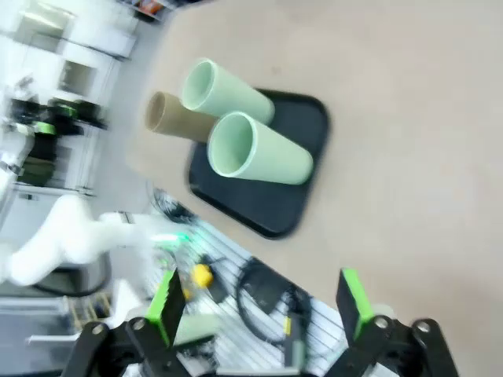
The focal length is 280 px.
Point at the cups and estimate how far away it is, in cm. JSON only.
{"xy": [259, 153], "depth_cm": 35.1}
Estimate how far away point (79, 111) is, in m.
3.202
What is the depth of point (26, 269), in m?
0.544
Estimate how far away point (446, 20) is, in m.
0.317
